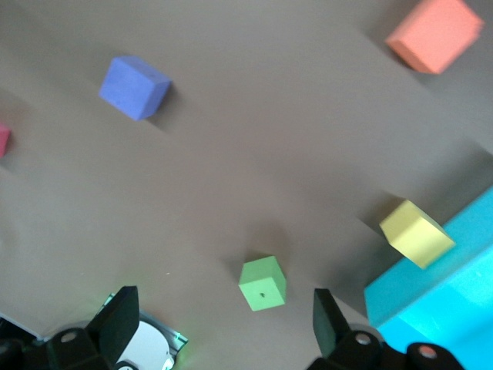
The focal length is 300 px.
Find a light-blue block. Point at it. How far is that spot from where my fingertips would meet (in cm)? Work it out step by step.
Where the fingertips would meet: pixel (228, 294), depth ~ 16.4 cm
Light-blue block: pixel (134, 88), depth ~ 39.5 cm
Forward = object depth - fingertip depth = 39.5 - 16.4 = 23.1 cm
Right of the fingertips ~ -14.1 cm
Down from the fingertips ~ -19.0 cm
Total distance = sqrt(forward**2 + right**2 + down**2) = sqrt(23.1**2 + (-14.1)**2 + (-19.0)**2) = 33.1 cm
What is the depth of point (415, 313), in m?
0.539
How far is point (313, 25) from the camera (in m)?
0.390
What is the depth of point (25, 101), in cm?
48.6
